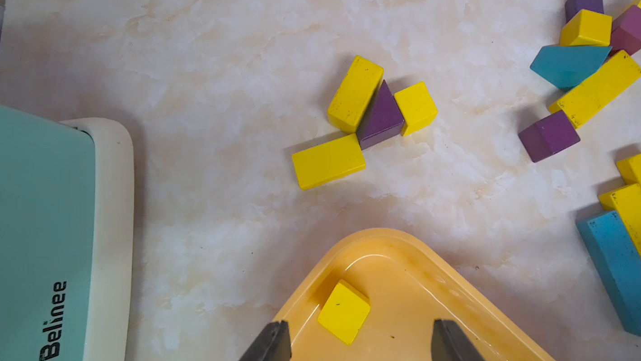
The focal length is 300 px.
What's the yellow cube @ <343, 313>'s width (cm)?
approx. 3.0 cm

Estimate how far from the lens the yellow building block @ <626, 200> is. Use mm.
approx. 263 mm

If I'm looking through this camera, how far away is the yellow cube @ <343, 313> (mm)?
approx. 221 mm

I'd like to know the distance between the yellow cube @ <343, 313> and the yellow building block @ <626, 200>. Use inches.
approx. 10.1 in

